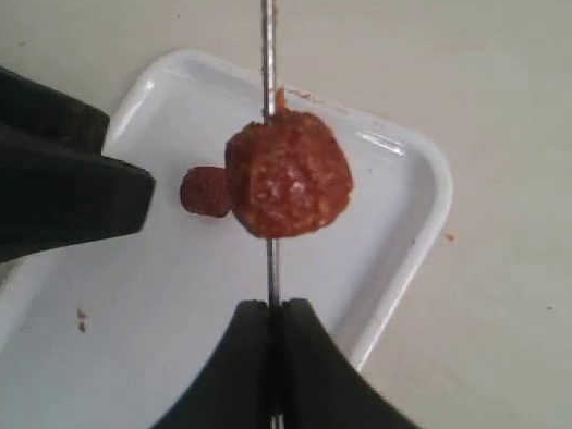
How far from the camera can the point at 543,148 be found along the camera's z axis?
0.216 m

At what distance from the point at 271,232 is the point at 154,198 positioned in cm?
19.3

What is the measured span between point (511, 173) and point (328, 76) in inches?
3.91

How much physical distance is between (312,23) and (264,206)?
0.209 metres

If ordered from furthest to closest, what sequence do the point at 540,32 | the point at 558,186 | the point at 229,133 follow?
the point at 229,133
the point at 540,32
the point at 558,186

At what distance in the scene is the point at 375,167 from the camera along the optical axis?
23.9 centimetres

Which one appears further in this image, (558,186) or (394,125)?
(394,125)

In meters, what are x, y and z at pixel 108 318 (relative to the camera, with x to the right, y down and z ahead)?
(-0.089, 0.052, 0.269)

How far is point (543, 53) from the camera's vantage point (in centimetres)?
22.8

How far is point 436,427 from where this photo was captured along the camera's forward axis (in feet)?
0.656

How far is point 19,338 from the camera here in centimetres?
28.8

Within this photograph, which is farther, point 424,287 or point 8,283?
point 8,283

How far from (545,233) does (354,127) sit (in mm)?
90

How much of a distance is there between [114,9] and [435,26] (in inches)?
8.49

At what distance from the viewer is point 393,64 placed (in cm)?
25.5

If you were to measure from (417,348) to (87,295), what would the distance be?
16.8 cm

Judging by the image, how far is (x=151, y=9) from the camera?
1.109 ft

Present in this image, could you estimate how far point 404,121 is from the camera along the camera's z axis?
9.55 inches

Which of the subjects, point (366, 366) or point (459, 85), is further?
point (459, 85)

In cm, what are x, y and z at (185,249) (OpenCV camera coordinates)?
(-5.0, 1.7, 26.4)

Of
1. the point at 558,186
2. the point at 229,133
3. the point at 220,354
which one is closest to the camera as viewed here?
the point at 220,354

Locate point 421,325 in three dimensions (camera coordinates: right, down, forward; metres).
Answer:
(0.052, 0.043, 0.213)

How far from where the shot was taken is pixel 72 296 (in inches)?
11.14
